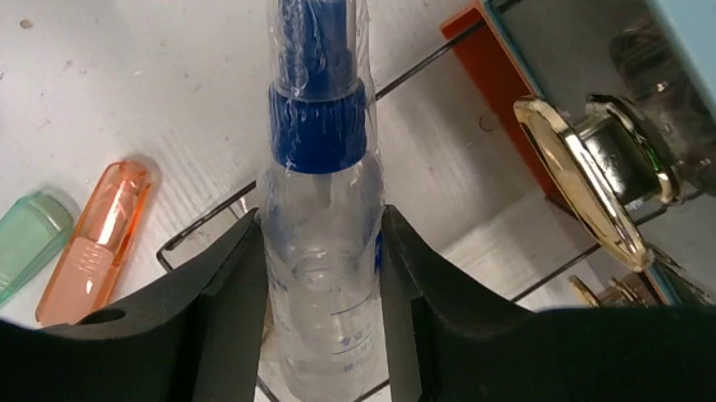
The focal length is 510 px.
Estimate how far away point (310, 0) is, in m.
0.10
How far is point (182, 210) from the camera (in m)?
0.22
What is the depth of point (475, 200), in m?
0.22
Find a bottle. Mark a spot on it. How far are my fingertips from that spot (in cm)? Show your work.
Where the fingertips would meet: pixel (325, 219), depth ≈ 14.9 cm
Bottle: pixel (86, 274), depth ≈ 21.6 cm
Ahead = object depth - fingertip depth = 21.6 - 14.9 = 6.7 cm
Right of the fingertips ≈ -10.5 cm
Down from the fingertips ≈ 3.3 cm
Distance = √(ahead² + right² + down²) = √(6.7² + (-10.5)² + 3.3²) = 12.9 cm
